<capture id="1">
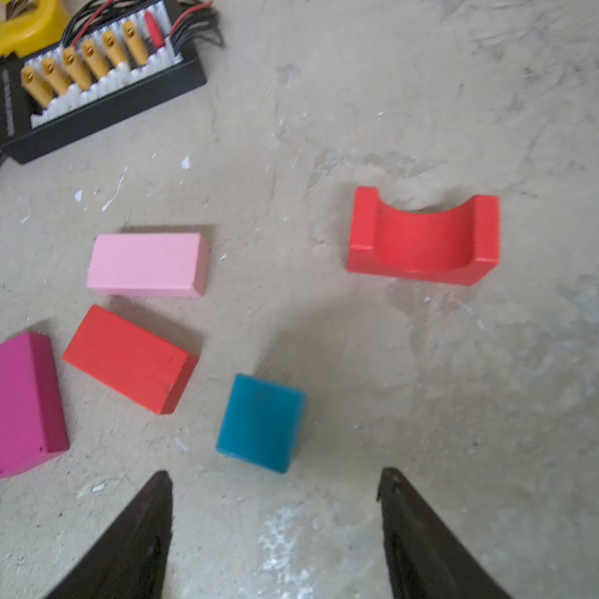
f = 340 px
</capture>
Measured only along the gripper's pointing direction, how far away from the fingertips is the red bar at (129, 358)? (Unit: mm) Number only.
72
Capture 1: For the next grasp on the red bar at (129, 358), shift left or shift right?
left
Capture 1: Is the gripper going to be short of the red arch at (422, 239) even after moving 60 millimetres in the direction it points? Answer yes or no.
Yes
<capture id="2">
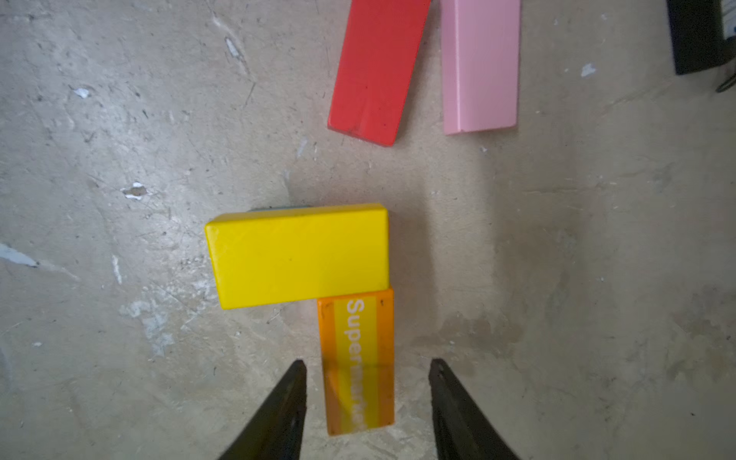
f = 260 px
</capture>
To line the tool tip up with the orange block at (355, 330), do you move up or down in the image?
up
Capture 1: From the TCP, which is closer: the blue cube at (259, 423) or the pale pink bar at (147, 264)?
blue cube
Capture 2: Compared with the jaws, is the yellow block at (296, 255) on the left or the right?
left
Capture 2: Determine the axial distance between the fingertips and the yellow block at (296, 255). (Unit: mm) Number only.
12
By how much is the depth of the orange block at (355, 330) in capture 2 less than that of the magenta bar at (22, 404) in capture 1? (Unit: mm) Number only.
68
